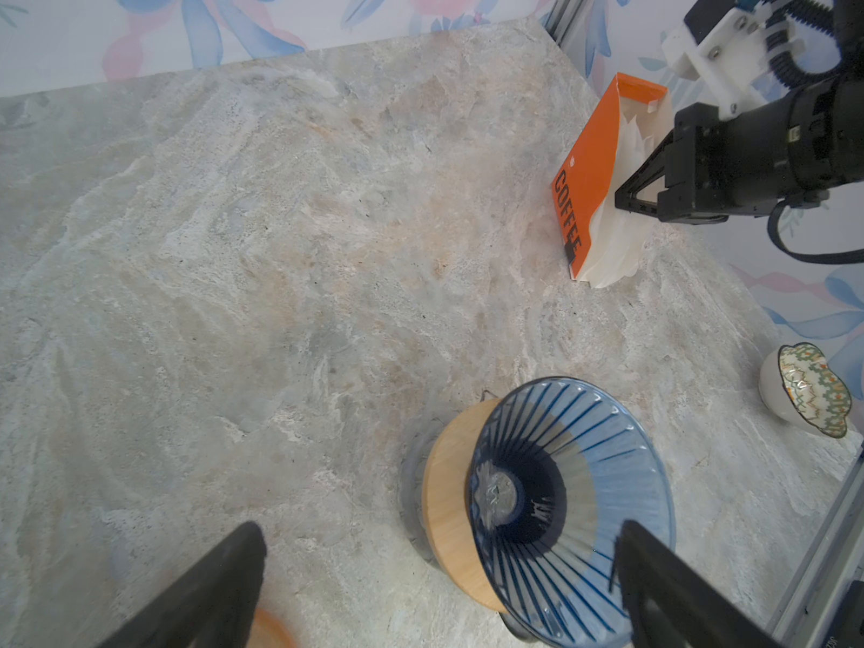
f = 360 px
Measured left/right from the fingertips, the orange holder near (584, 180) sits 155 mm right.
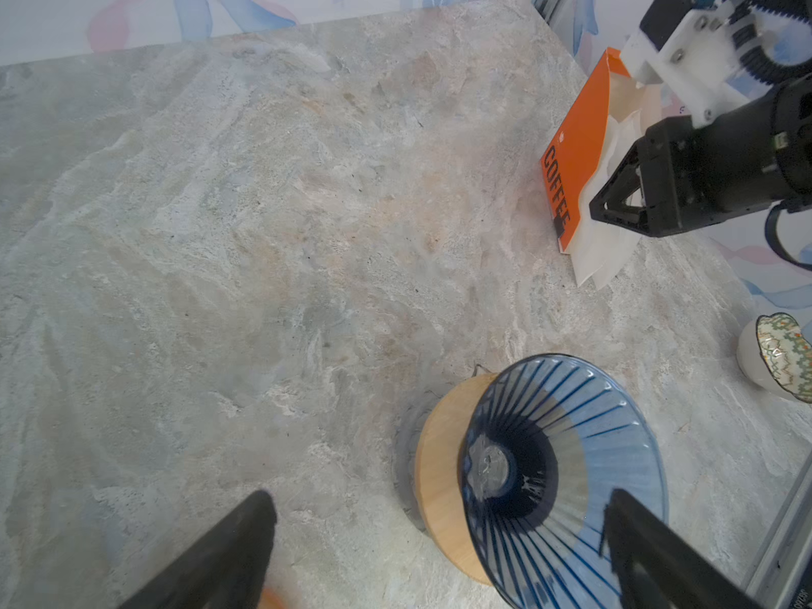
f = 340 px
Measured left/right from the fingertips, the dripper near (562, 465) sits 68 mm right.
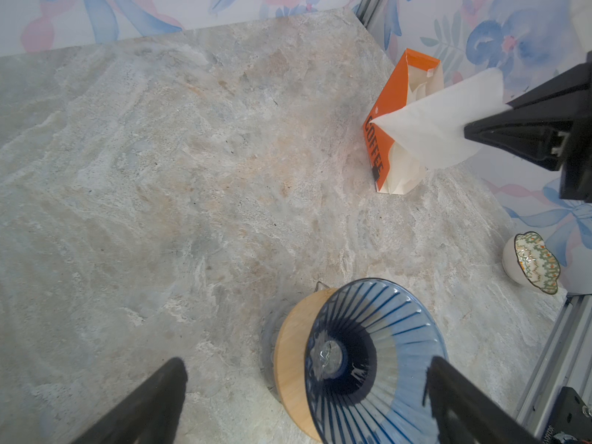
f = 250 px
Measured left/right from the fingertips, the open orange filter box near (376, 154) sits 114 mm right.
